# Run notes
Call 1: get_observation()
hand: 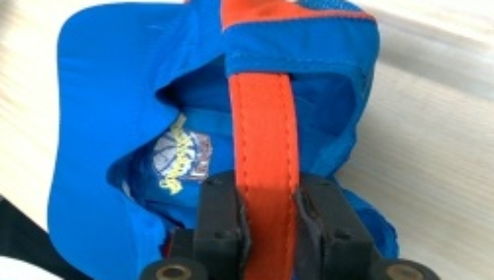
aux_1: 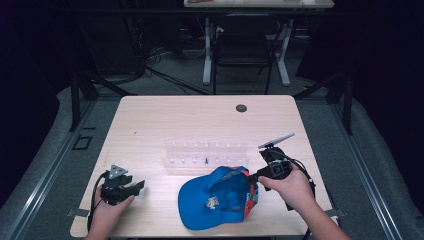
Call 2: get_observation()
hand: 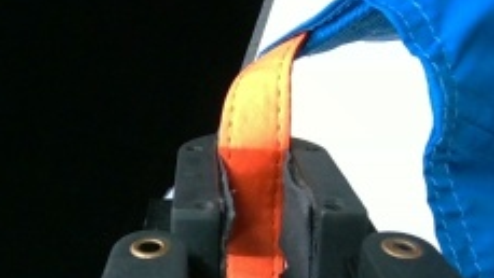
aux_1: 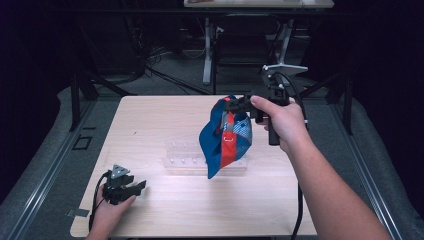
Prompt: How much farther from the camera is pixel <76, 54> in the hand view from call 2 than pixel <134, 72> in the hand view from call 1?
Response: 952 millimeters.

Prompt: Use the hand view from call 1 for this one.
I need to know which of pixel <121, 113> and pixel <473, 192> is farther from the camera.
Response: Pixel <121, 113>.

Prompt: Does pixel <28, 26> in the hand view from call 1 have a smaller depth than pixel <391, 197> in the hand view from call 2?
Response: Yes.

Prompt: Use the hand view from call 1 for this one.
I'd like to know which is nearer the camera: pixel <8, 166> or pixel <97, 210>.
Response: Pixel <97, 210>.

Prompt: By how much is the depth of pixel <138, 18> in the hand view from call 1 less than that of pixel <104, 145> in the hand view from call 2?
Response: 1060 millimeters.

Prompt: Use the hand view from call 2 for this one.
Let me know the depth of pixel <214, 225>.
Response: 81 millimeters.

